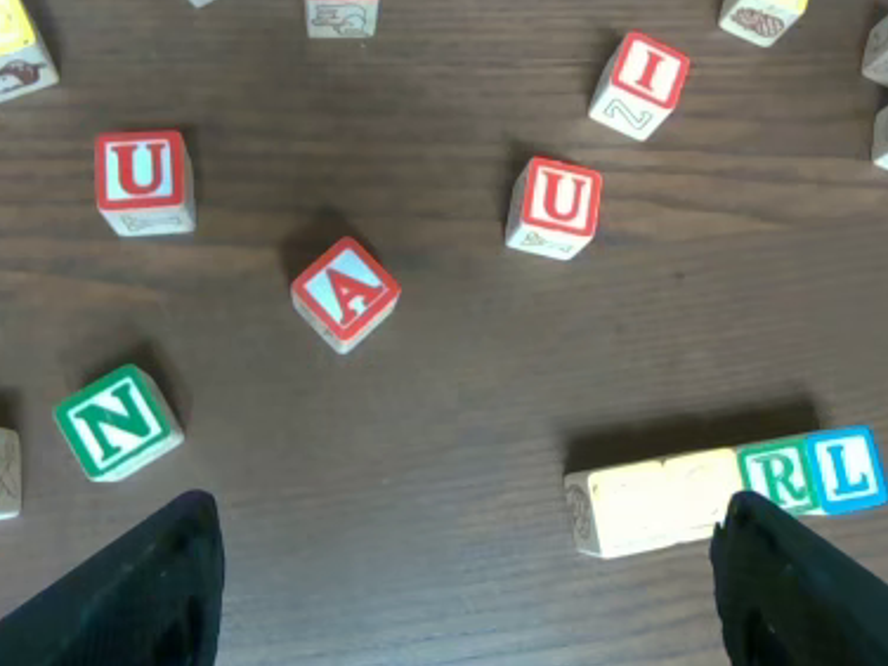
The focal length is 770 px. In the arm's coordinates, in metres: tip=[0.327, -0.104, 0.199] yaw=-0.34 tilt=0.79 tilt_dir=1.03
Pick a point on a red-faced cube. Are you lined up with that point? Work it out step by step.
Red-faced cube: at (145, 183)
Going straight down, the gripper lands at: (348, 520)
Error right in the picture ≈ -0.081 m
Error up in the picture ≈ 0.116 m
Picture right, in the arm's axes = (cos(yaw), sin(yaw)) = (cos(-0.34), sin(-0.34)) = (0.943, -0.333)
Picture up, in the arm's axes = (-sin(yaw), cos(yaw)) = (0.333, 0.943)
Move = error right · picture right + error up · picture up = -0.081 · (0.943, -0.333) + 0.116 · (0.333, 0.943) = (-0.038, 0.136) m
Target = tip + move = (0.327, -0.104) + (-0.038, 0.136) = (0.289, 0.032) m
Distance to move = √((-0.038)² + 0.136²) = 0.141 m
Lined up (within 0.02 m)? 0.141 ≥ 0.02, so no
